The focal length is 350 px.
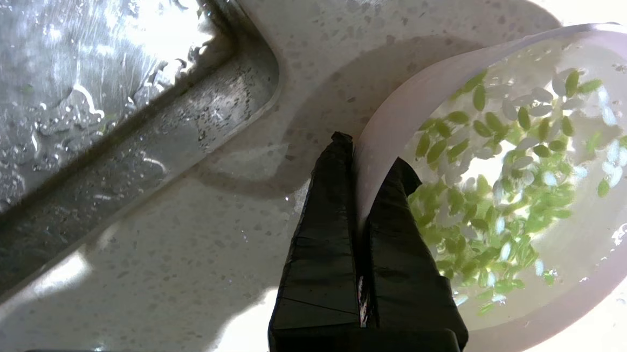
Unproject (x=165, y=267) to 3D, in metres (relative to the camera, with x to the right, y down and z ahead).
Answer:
(-0.065, 0.040, 0.153)

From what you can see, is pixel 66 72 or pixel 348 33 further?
pixel 66 72

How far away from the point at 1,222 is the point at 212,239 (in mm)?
315

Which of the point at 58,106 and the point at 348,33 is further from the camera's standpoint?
the point at 58,106

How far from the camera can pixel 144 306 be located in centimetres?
15.8

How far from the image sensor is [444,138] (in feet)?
0.445

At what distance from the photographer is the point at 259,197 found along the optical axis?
152mm

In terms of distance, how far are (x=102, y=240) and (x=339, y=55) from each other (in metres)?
0.120

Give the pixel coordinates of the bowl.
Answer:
(593,281)

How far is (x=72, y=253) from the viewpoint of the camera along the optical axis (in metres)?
0.140

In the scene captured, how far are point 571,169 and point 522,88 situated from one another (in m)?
0.044

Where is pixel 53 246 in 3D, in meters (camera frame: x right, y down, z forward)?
(-0.261, 0.071, 0.353)

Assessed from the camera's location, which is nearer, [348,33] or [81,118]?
[348,33]

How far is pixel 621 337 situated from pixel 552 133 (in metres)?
0.253

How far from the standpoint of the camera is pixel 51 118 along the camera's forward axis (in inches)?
12.24

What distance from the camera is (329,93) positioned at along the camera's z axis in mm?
141

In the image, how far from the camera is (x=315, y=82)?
0.138 m

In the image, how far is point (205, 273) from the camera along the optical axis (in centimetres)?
16.1
